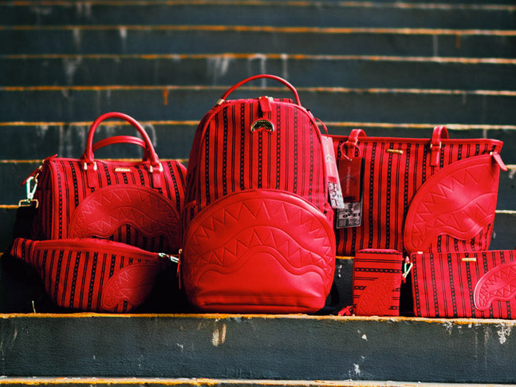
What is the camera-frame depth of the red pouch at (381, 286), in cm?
217.4
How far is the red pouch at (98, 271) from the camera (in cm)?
216.8
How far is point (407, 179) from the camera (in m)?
2.334
